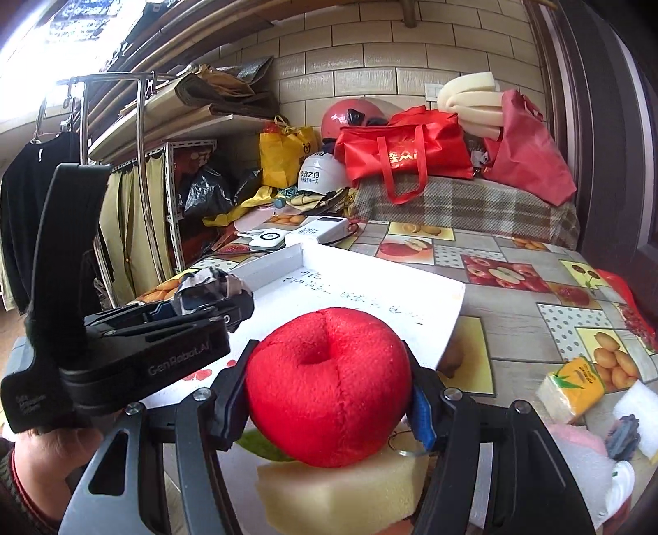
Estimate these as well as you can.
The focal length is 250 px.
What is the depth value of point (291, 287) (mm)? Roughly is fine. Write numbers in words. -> Three hundred forty-one millimetres
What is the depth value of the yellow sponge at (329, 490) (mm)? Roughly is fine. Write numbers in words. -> One hundred eleven millimetres
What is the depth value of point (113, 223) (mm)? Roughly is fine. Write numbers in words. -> One thousand seventy-four millimetres
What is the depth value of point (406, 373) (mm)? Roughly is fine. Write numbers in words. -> Eighty-three millimetres
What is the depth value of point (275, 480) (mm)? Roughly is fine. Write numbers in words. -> One hundred seventeen millimetres
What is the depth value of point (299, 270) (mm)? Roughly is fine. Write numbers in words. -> Three hundred eighty-five millimetres
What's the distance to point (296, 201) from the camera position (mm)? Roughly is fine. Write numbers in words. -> Eight hundred sixty-four millimetres
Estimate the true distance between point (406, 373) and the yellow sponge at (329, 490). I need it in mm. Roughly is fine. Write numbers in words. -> Ninety-nine millimetres
